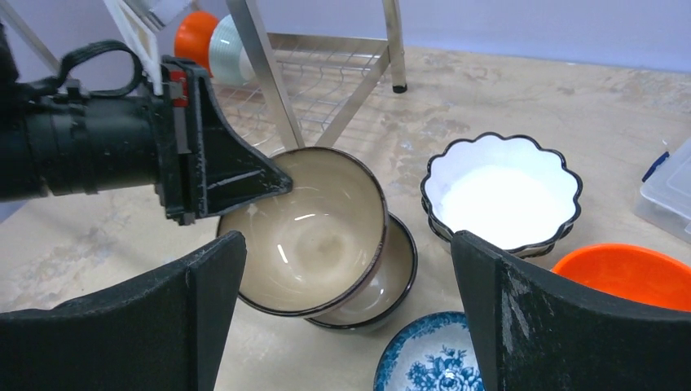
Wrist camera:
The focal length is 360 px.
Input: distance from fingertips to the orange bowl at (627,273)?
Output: 23.9 cm
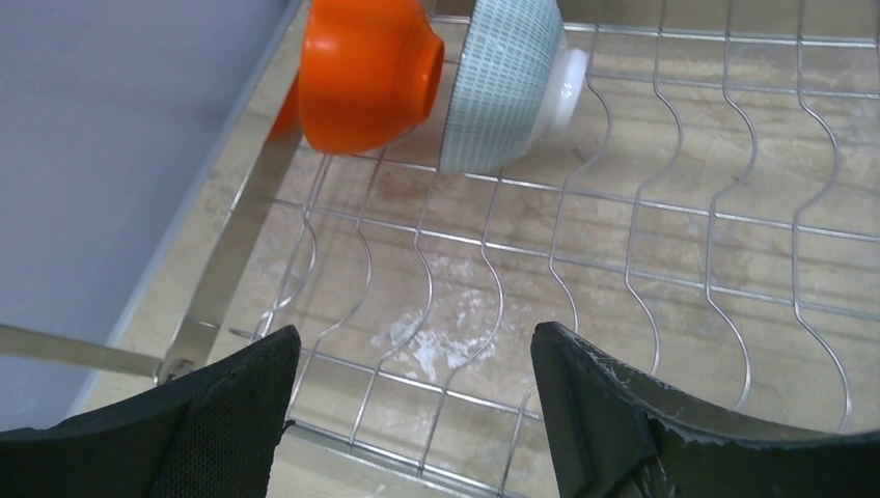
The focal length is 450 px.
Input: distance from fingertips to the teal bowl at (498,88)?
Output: 11.2 cm
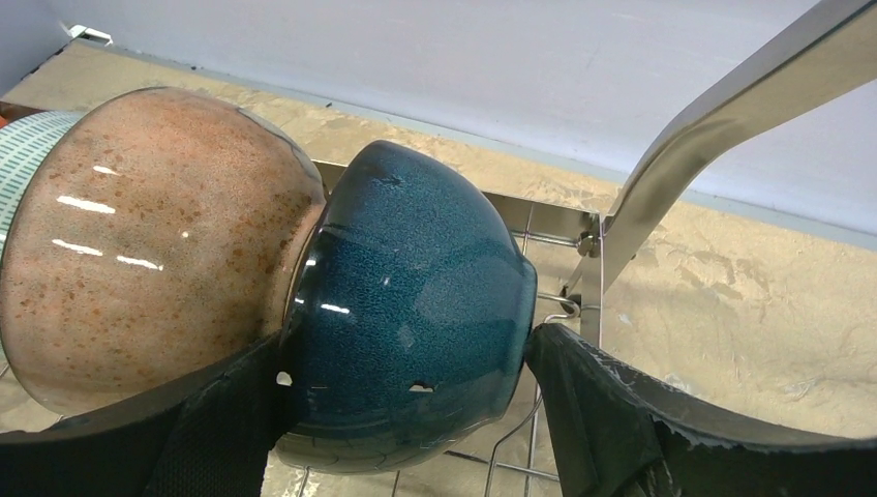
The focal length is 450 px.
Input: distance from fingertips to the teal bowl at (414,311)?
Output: 4.1 cm
